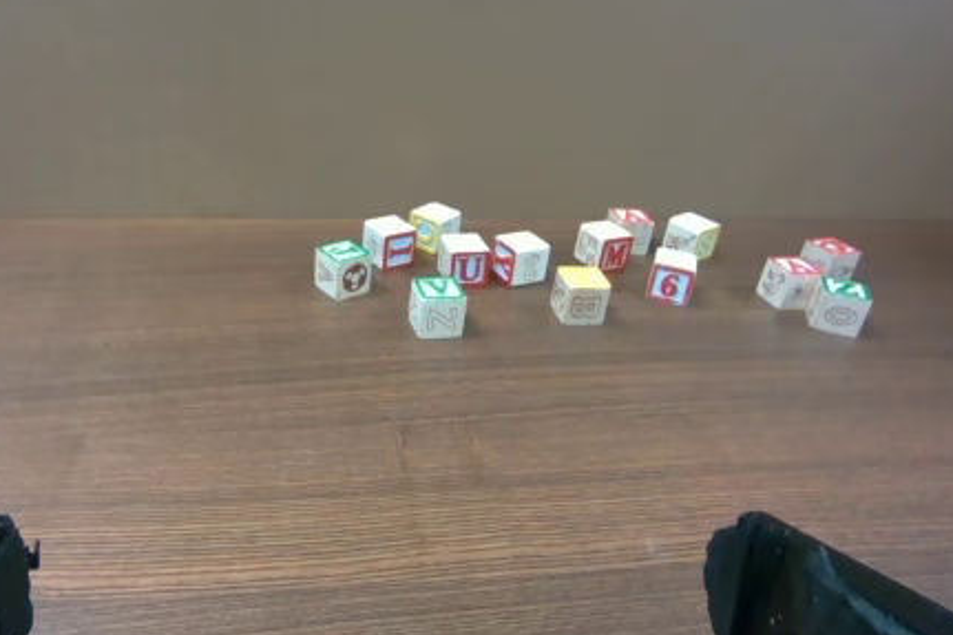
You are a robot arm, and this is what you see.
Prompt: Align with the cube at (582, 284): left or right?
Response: In the photo, the cube at (582, 284) is found to the right of the gripper.

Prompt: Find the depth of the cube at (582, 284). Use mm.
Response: Relative to the camera, the cube at (582, 284) sits at a depth of 486 millimetres.

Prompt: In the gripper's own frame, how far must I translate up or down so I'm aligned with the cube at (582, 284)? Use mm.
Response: The up/down move of the end effector in its own frame that lines it up with the cube at (582, 284) is 131 millimetres down.

